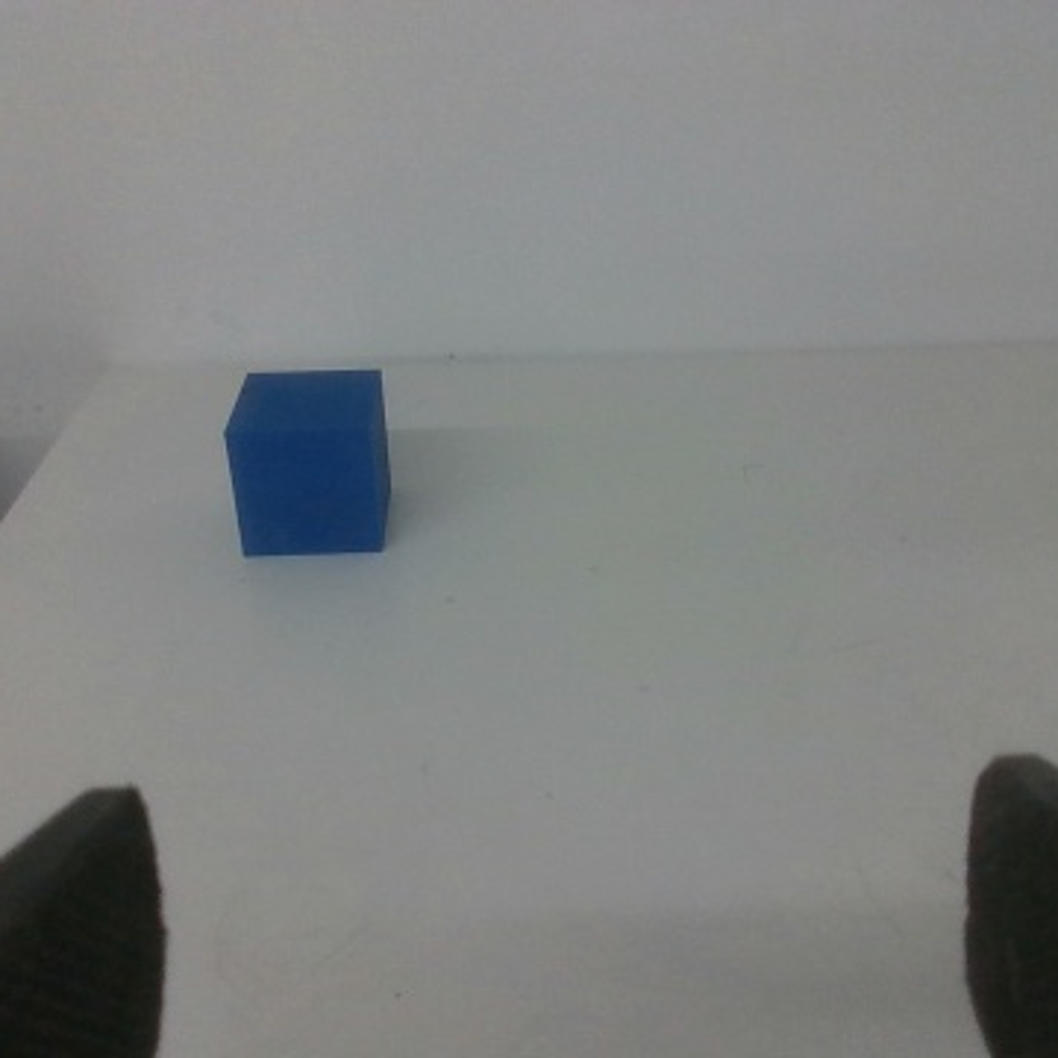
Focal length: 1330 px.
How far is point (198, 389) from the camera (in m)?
0.638
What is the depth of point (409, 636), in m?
0.448
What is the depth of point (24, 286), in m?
0.642
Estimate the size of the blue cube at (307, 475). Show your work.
Real span: about 7.2 cm
Opposite edges: (303, 371), (311, 553)
Apparent span = sqrt((311 - 303)^2 + (553 - 371)^2) = 182 px
